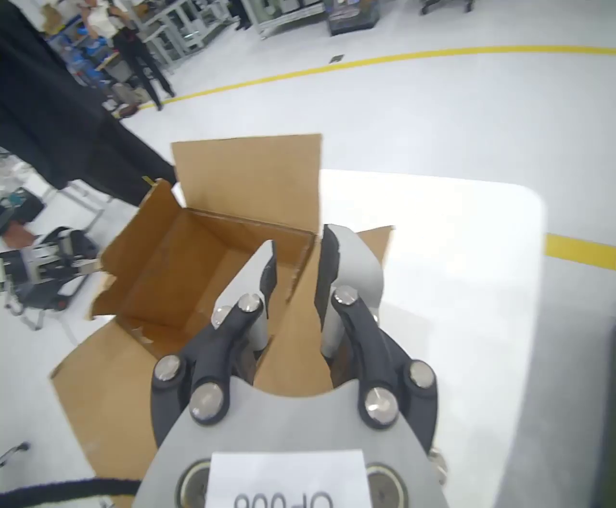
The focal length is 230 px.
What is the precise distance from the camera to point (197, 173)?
0.39 m

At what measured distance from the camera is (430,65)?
5.015 ft

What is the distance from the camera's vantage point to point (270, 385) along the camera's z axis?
0.22m

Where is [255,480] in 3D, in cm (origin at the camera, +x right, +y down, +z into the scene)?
(-0.9, 4.7, 4.4)

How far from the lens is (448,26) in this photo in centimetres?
165.5

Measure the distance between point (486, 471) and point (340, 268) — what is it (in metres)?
0.36

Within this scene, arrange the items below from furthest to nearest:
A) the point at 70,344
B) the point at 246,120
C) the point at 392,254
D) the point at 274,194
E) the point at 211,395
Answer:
the point at 246,120
the point at 70,344
the point at 392,254
the point at 274,194
the point at 211,395

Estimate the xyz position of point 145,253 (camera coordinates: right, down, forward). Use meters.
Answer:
(-0.249, 0.010, 0.374)

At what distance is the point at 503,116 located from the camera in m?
1.14

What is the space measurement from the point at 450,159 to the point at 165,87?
152.05 inches

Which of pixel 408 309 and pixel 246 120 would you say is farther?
pixel 246 120

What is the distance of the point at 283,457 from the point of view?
48mm

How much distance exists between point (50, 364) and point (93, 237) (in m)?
1.14

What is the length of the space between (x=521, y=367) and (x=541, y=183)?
3.617 feet

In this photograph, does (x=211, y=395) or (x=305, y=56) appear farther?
(x=305, y=56)

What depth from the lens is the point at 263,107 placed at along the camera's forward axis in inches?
83.25

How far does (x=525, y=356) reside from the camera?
0.917ft

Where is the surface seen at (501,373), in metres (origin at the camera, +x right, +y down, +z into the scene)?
(0.269, 0.166, 0.282)

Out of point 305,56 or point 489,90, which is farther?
point 305,56

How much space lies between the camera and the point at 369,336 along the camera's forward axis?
0.07 m

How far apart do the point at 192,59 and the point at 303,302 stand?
5192mm

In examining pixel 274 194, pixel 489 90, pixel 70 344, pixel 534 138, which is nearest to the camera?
pixel 274 194

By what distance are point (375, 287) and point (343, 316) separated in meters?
0.02
